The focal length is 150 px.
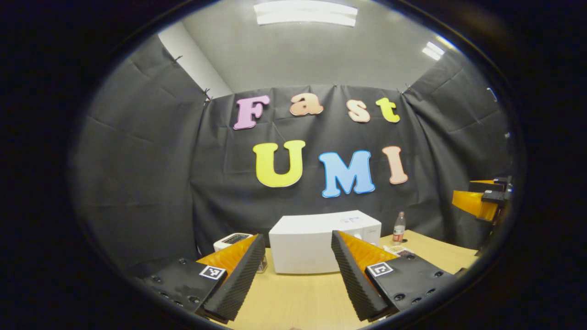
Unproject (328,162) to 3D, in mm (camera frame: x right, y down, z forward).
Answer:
(217, -37, 931)

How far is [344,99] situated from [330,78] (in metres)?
1.580

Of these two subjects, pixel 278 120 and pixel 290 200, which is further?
pixel 278 120

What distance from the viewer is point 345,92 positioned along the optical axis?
1.068 m

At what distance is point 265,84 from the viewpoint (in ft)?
7.601

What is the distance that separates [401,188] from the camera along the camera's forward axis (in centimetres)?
85.1

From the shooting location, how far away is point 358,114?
100.3cm

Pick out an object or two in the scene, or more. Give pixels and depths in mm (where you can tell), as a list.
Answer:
- white microwave oven (316, 245): 469 mm
- small bottle (399, 228): 583 mm
- pale wooden table (302, 298)

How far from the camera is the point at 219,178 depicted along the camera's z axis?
35.05 inches

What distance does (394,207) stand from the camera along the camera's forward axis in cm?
81.8

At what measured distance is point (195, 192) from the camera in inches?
33.49

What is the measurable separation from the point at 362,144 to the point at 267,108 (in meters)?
0.790

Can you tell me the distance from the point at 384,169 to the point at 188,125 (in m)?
1.502

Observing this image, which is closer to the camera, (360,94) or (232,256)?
(232,256)

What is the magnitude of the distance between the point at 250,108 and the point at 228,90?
189.8 cm

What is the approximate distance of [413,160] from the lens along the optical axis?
894 mm

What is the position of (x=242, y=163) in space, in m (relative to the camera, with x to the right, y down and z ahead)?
(-0.349, -0.034, 0.934)

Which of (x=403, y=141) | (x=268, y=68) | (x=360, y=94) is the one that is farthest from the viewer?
(x=268, y=68)
